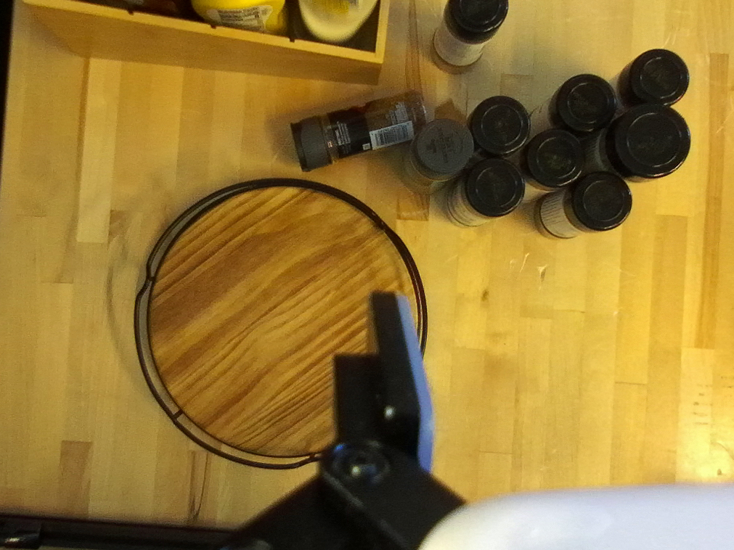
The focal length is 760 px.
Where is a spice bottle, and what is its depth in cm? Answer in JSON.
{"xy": [366, 127], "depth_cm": 63.3}
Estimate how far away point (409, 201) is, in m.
0.672
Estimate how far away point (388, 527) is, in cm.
9.5
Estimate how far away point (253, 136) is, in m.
0.677
